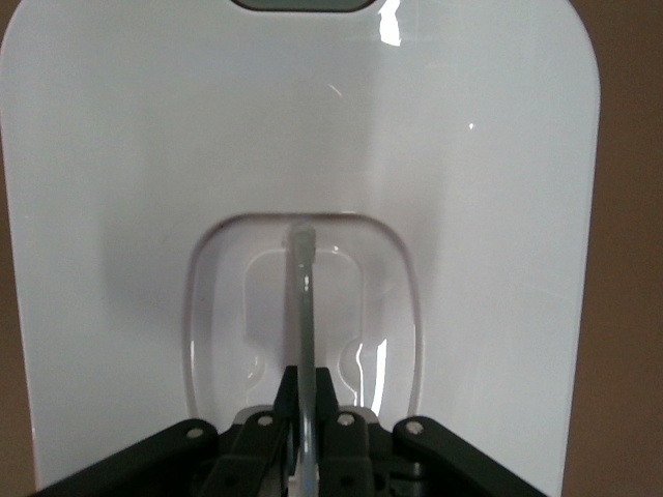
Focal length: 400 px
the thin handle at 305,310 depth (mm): 163
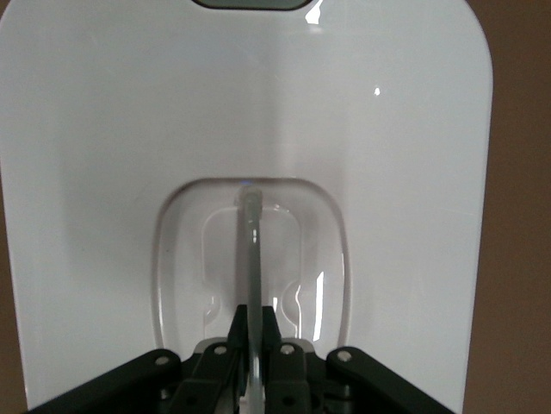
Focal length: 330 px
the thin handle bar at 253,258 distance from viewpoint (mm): 173
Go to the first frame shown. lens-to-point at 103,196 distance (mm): 160
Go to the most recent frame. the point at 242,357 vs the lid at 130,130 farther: lid at 130,130
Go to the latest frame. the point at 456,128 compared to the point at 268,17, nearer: point at 268,17
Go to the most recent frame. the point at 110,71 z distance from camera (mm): 159
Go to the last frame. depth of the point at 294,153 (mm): 178
